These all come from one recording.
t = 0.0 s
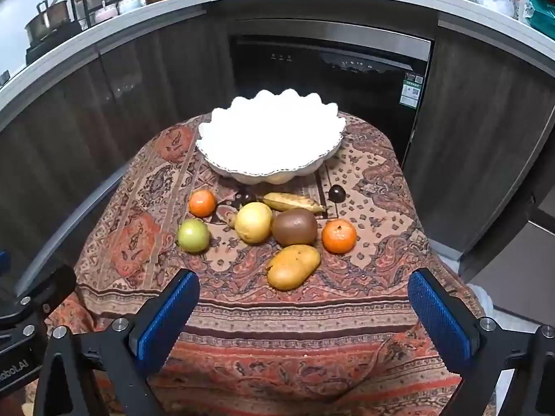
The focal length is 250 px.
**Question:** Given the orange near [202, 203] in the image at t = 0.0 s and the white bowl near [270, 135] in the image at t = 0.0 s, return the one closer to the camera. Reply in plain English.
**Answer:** The closer one is the orange.

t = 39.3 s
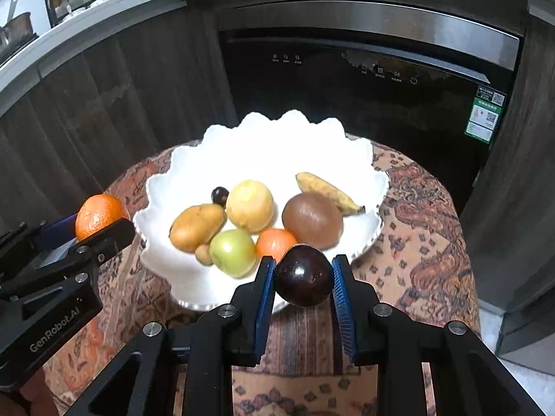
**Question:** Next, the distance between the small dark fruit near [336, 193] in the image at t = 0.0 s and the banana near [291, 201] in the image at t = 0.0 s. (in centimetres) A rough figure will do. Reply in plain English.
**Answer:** Approximately 7 cm.

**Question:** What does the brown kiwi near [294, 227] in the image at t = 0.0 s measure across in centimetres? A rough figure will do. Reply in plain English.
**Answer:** My estimate is 6 cm.

